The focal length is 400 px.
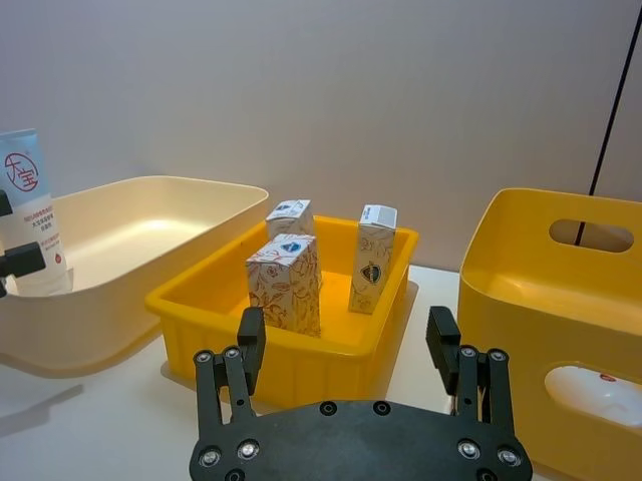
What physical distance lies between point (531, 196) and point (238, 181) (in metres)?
0.395

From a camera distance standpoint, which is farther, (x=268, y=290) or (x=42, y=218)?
(x=42, y=218)

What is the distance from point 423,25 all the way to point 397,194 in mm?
196

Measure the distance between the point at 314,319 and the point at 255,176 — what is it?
295mm

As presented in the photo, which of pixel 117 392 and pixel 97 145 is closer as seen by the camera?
pixel 117 392

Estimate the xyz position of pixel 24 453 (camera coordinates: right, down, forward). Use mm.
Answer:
(-195, 140, 256)

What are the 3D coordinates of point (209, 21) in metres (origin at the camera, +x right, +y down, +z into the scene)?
(-0.150, -0.290, 0.517)

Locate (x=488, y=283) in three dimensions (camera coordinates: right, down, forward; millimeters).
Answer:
(193, 50, 459)

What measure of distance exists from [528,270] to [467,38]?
0.270 meters

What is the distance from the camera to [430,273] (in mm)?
513

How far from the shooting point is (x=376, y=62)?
462 millimetres

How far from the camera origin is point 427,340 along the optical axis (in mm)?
168

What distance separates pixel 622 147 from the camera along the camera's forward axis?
0.405 m

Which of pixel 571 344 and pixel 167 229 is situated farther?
pixel 167 229

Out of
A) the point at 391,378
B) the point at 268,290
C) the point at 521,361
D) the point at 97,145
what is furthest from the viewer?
the point at 97,145

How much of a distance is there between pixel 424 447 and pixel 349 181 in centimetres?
44.0

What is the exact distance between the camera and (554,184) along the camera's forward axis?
1.445 ft

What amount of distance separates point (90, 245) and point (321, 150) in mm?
352

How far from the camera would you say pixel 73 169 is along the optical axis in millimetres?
716

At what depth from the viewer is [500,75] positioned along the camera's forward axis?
42.2cm

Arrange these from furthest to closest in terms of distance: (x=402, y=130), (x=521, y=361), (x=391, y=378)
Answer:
(x=402, y=130) > (x=391, y=378) > (x=521, y=361)

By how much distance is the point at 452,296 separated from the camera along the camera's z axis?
459 mm

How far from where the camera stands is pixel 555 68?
1.320ft
